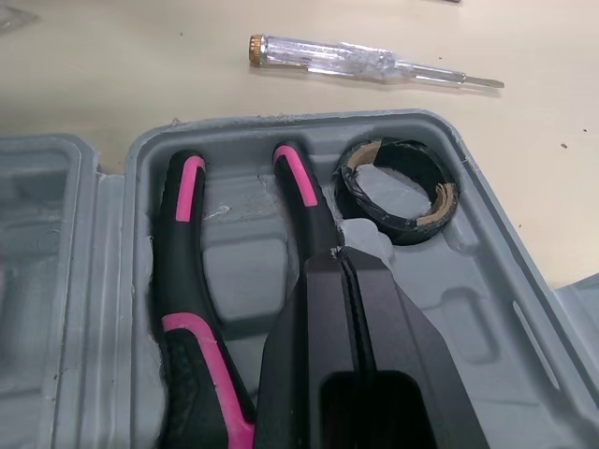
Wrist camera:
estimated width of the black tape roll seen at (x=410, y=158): 4 cm
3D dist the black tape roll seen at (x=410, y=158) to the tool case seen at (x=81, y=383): 13 cm
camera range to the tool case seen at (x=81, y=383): 9 cm
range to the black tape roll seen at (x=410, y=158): 14 cm
